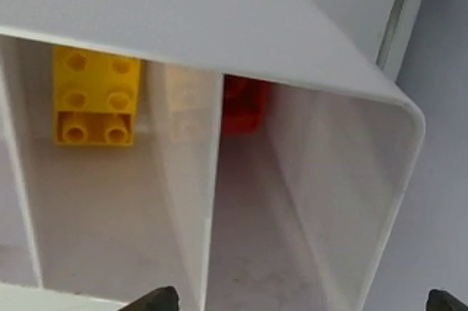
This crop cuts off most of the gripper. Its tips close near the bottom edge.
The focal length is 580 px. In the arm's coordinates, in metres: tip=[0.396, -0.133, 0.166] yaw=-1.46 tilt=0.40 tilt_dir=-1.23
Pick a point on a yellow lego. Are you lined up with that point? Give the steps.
Yellow lego: pixel (97, 98)
Where the gripper would land: (179, 43)
Offset right in the picture ≈ -0.039 m
Offset up in the picture ≈ -0.005 m
Picture right, in the arm's axes = (cos(yaw), sin(yaw)) = (cos(-1.46), sin(-1.46)) = (0.111, -0.994)
Picture up, in the arm's axes = (-sin(yaw), cos(yaw)) = (0.994, 0.111)
Move = offset right × picture right + offset up × picture up = -0.039 × (0.111, -0.994) + (-0.005) × (0.994, 0.111) = (-0.009, 0.038) m
Target = tip + move = (0.396, -0.133) + (-0.009, 0.038) = (0.387, -0.095) m
Distance to move = √((-0.009)² + 0.038²) = 0.039 m
Lined up (within 0.02 m)? 0.039 ≥ 0.02, so no
